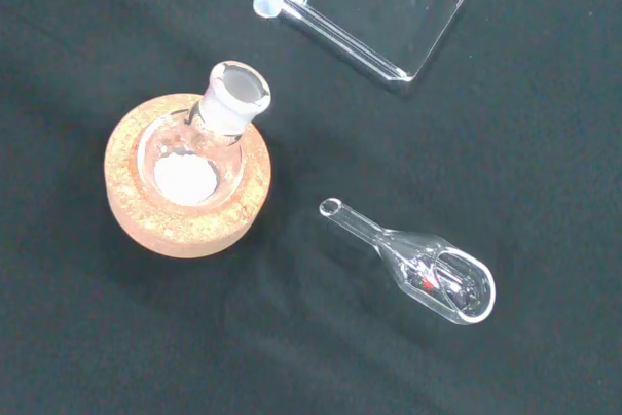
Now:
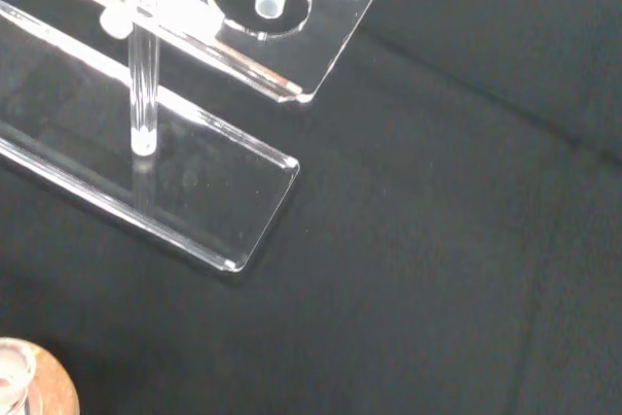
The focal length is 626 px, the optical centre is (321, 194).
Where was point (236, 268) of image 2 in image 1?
[406, 78]
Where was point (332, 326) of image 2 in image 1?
[498, 149]
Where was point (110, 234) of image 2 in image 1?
[284, 27]
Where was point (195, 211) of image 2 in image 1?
[365, 19]
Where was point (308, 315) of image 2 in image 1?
[475, 135]
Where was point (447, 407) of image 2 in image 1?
[608, 240]
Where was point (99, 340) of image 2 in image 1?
[277, 125]
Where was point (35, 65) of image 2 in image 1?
out of view
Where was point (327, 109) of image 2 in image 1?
out of view
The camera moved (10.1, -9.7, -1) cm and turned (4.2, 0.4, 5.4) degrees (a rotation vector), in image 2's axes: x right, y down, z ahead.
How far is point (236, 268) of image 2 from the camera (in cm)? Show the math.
In image 1: (406, 78)
Lens distortion: small
Corrected for the turn = (406, 78) rotated by (-4.2, -0.4, -5.4) degrees = (392, 118)
Disparity in x = 392 - 236 = 156 px
Pixels from centre = 392 - 321 = 71 px
Depth = (focal length * move right - pixels from centre * move ahead) / disparity = (626 * 10.1 - 71 * (-1)) / 156 = (6322.6 - (-71)) / 156 = 6393.6 / 156 = 41.0 cm
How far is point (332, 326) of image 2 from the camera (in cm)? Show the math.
In image 1: (498, 149)
Lens distortion: small
Corrected for the turn = (498, 149) rotated by (-4.2, -0.4, -5.4) degrees = (490, 179)
Disparity in x = 490 - 332 = 158 px
Pixels from centre = 490 - 321 = 169 px
Depth = (focal length * move right - pixels from centre * move ahead) / disparity = (626 * 10.1 - 169 * (-1)) / 158 = (6322.6 - (-169)) / 158 = 6491.6 / 158 = 41.1 cm
